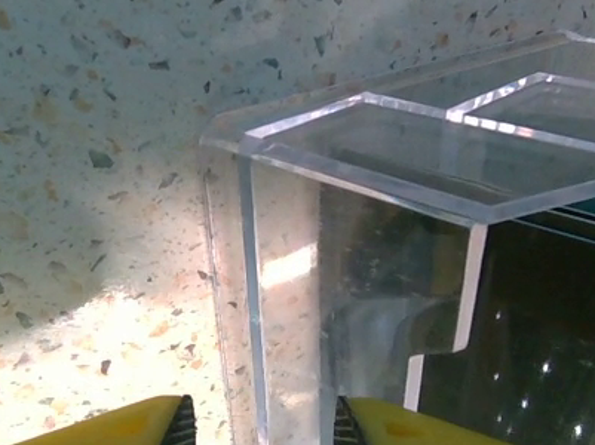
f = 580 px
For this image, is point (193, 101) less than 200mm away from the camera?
Yes.

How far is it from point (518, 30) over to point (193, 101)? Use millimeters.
79

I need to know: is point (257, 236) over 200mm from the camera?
No.

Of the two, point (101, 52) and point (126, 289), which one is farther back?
point (126, 289)

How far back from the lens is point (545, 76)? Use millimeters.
121

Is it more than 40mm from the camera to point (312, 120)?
Yes.

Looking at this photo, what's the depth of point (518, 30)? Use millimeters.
132

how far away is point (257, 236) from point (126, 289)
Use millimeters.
28

